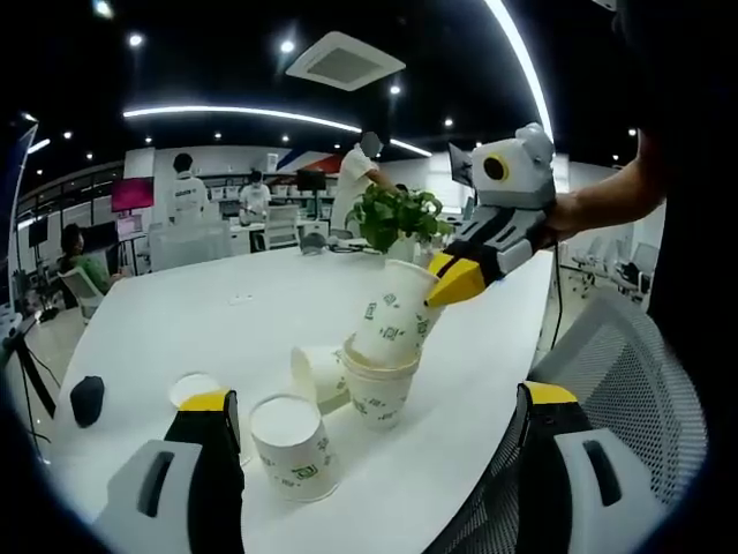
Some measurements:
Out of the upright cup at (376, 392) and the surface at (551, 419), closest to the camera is the surface at (551, 419).
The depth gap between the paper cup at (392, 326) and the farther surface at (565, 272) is three hundred seventy-four centimetres.
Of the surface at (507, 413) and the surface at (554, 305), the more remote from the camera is the surface at (554, 305).
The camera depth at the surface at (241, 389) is twenty-six centimetres.
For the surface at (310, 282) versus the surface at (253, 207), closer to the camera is the surface at (310, 282).
